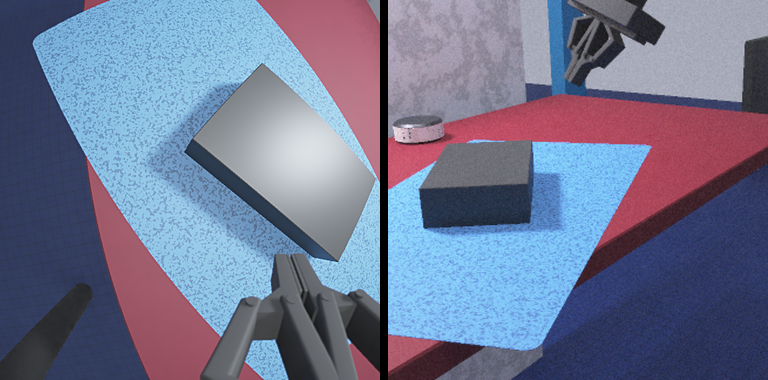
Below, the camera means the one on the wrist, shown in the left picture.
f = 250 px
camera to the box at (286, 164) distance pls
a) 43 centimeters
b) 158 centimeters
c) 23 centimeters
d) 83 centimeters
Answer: c)
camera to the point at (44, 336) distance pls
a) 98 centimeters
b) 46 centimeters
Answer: b)
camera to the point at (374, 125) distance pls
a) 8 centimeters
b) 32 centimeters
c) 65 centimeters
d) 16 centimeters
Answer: b)
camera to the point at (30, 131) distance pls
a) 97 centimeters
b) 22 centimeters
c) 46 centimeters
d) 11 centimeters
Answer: a)
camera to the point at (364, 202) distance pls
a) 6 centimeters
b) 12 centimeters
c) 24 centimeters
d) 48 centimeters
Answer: c)
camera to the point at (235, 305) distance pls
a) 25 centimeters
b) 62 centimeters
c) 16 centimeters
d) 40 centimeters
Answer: a)
